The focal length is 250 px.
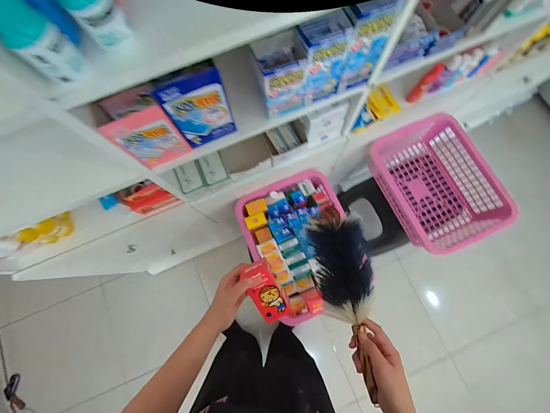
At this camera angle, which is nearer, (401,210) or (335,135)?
(335,135)

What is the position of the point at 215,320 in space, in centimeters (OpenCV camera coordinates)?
(-10.0, 19.2, 41.8)

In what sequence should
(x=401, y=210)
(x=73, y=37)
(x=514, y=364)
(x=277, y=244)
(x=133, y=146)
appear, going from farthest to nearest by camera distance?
(x=514, y=364) > (x=401, y=210) > (x=277, y=244) > (x=133, y=146) > (x=73, y=37)

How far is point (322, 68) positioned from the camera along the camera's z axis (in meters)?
0.421

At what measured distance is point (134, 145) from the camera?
0.405m

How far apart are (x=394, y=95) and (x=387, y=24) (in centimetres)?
41.7

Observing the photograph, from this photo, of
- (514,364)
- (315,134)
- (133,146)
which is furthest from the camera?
(514,364)

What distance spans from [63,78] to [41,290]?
1.665 m

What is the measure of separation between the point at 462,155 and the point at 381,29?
2.148 feet

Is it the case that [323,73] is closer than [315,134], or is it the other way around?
[323,73]

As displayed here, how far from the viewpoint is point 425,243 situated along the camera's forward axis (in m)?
0.762

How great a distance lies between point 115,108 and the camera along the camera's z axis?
0.385 meters

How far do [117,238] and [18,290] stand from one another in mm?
1021

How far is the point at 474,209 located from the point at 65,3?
110.7 centimetres

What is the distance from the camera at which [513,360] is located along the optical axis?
4.994ft

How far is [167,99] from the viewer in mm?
351

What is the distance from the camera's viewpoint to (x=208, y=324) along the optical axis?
1.357ft

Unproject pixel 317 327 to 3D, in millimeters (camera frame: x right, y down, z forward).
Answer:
(194, 549, 1124)

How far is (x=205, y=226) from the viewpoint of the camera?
1.100 m

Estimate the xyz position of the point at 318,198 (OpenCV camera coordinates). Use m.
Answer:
(0.143, -0.026, 0.813)

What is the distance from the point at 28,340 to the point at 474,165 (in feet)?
6.944

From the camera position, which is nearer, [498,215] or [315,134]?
[315,134]

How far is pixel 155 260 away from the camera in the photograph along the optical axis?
112.6cm
